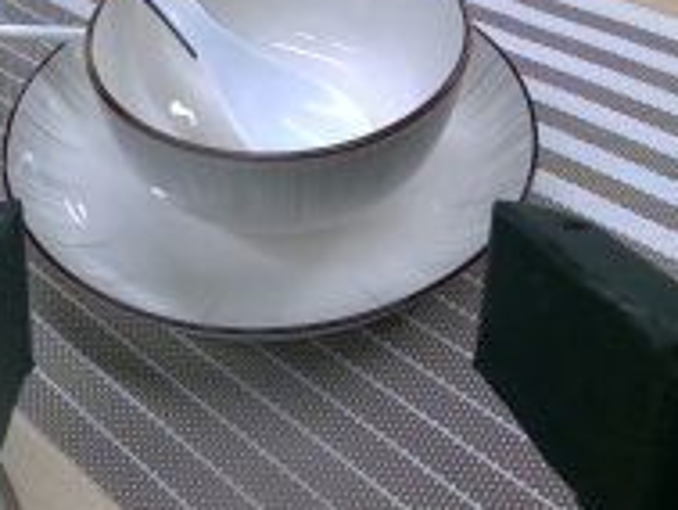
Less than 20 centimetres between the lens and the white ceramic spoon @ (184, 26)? No.
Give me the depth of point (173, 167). 20.5 centimetres.
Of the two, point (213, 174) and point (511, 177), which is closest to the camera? Point (213, 174).
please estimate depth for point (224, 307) 23.8 centimetres.
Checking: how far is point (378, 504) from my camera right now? 21.9 centimetres.
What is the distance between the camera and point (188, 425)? 23.0 centimetres.
